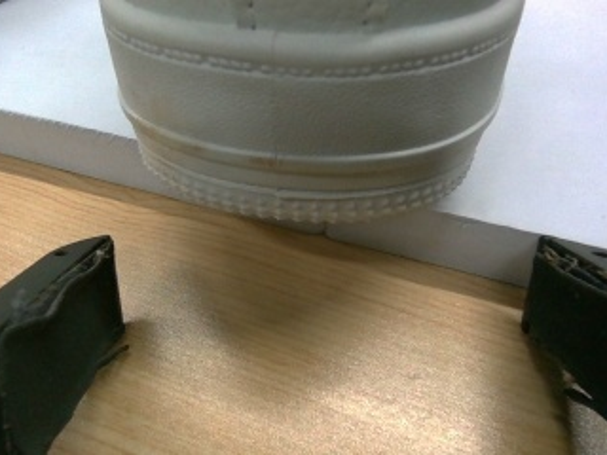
Locate the wooden table with one point. Don't guess: give "can't see it" if it isn't shown. -> (x=262, y=349)
